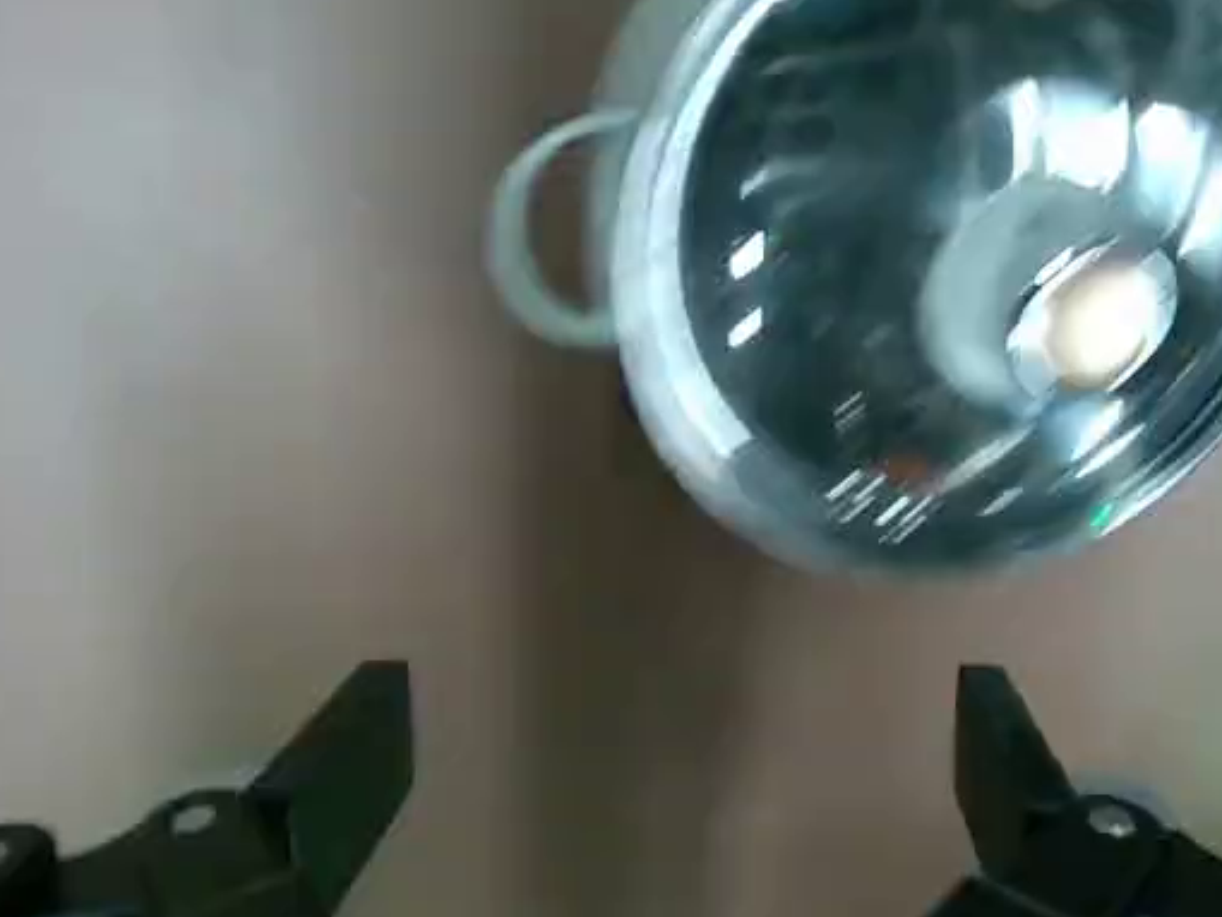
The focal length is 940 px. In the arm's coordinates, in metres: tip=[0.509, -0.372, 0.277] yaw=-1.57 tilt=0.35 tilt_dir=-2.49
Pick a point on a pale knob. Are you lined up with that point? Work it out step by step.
Pale knob: at (1091, 320)
Spot straight below the gripper: (616, 358)
Offset right in the image ~ 0.132 m
Offset up in the image ~ 0.017 m
Image right, in the arm's axes = (cos(yaw), sin(yaw)) = (cos(-1.57), sin(-1.57)) = (0.001, -1.000)
Image up, in the arm's axes = (-sin(yaw), cos(yaw)) = (1.000, 0.001)
Move = offset right * image right + offset up * image up = 0.132 * (0.001, -1.000) + 0.017 * (1.000, 0.001) = (0.017, -0.132) m
Goal = tip + move = (0.509, -0.372) + (0.017, -0.132) = (0.526, -0.504) m
Distance to move = sqrt(0.017**2 + (-0.132)**2) = 0.133 m
Lined up (within 0.02 m)? 0.133 >= 0.02, so no
